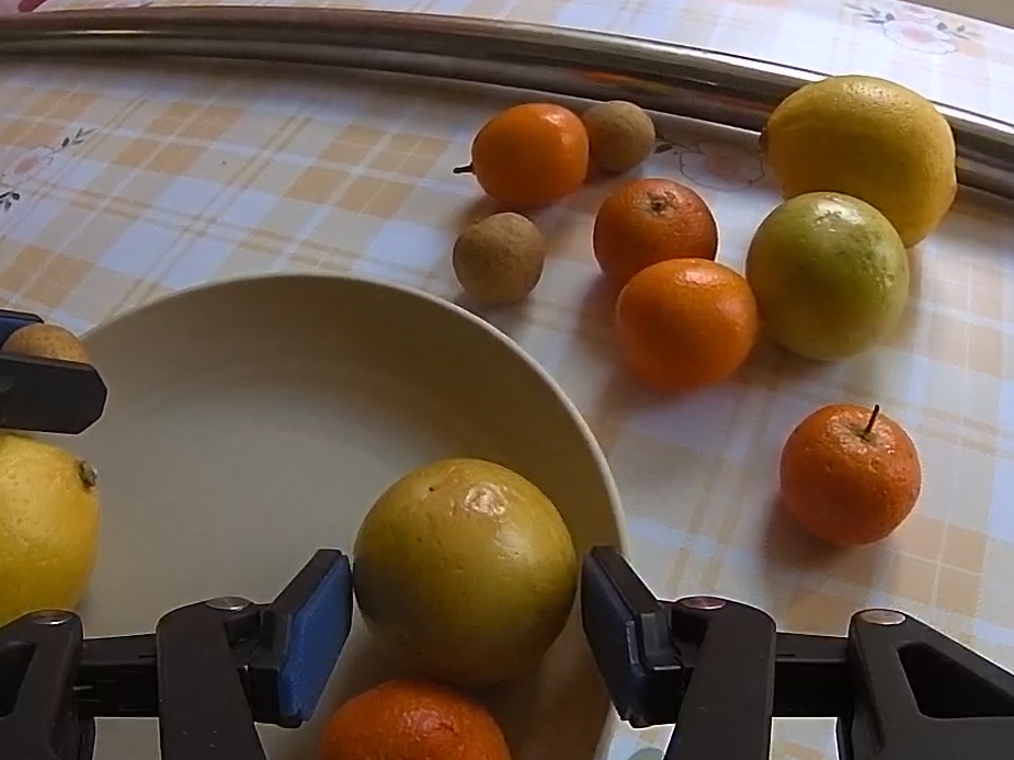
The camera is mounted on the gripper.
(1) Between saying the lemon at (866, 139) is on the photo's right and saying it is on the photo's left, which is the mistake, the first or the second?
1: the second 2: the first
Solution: 1: the second
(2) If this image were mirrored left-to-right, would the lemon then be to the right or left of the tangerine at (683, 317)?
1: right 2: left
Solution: 2: left
